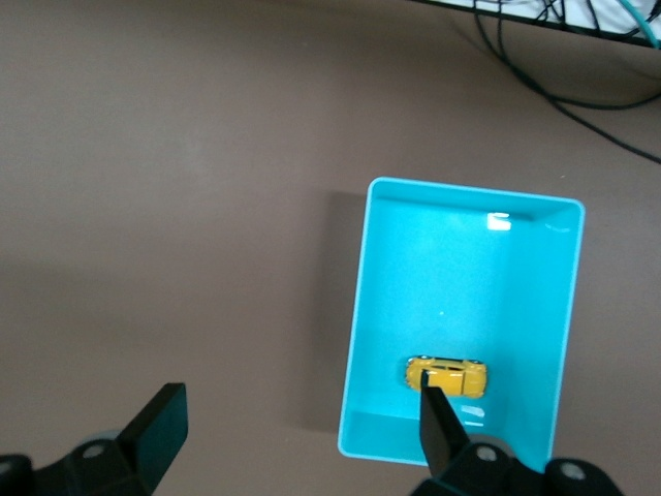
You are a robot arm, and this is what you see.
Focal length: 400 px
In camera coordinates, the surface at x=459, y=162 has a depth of 536 millimetres.
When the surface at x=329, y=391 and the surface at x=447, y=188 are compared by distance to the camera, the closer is the surface at x=447, y=188.
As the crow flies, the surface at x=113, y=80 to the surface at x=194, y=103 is 122 millimetres.
